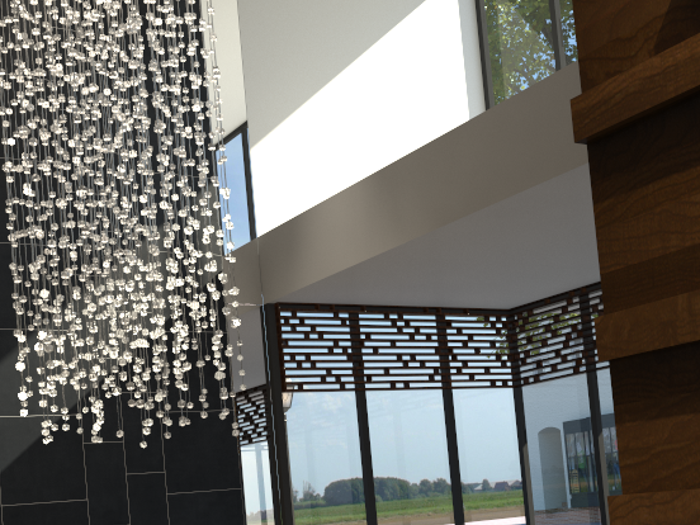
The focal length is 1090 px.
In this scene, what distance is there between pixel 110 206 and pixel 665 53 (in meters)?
5.52

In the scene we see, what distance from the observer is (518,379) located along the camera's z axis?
8990 mm

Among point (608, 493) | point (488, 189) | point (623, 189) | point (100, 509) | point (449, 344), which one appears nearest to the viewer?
point (623, 189)

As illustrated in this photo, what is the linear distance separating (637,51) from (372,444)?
7270 mm

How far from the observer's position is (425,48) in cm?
943

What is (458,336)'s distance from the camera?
8928mm

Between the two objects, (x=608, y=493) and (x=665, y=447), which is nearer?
(x=665, y=447)

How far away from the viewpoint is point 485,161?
5986mm

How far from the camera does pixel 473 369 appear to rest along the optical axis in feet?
29.3

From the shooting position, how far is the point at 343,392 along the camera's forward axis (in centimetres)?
821

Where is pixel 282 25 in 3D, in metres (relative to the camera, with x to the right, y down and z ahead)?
(-0.51, -1.75, 8.70)

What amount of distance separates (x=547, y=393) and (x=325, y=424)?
1934mm

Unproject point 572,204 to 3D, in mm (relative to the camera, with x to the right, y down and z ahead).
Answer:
(1208, -299, 6062)

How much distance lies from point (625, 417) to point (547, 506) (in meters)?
7.91

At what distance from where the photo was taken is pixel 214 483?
748 cm

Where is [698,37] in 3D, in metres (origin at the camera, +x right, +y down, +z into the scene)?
(0.32, -0.20, 1.06)

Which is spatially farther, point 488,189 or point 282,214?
point 282,214

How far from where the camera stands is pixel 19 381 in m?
6.95

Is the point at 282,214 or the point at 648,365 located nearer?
the point at 648,365

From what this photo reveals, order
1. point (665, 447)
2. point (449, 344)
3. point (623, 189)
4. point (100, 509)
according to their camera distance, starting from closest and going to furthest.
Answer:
point (665, 447)
point (623, 189)
point (100, 509)
point (449, 344)

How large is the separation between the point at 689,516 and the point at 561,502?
7861 mm

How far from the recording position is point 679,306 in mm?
1056

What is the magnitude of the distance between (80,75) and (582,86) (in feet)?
18.9
